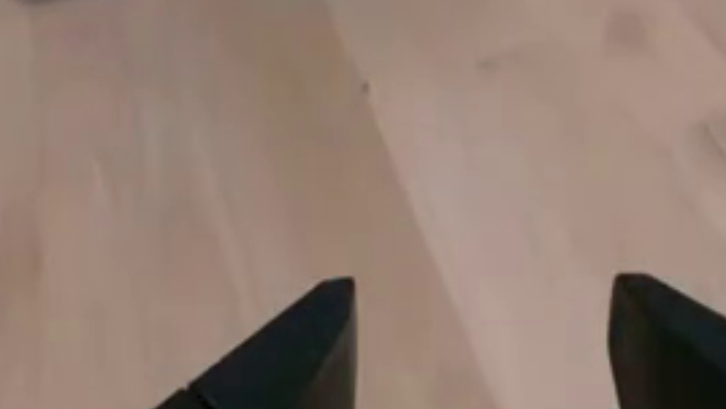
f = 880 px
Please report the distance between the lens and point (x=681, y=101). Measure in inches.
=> Estimated at 13.2 inches.
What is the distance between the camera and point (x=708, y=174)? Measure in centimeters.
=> It's 31.1 centimeters away.
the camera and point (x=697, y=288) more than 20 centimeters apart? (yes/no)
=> yes
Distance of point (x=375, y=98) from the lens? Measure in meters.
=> That's 0.364 meters.
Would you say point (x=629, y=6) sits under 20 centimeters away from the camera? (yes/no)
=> no
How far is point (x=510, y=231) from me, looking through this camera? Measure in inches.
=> About 12.2 inches.
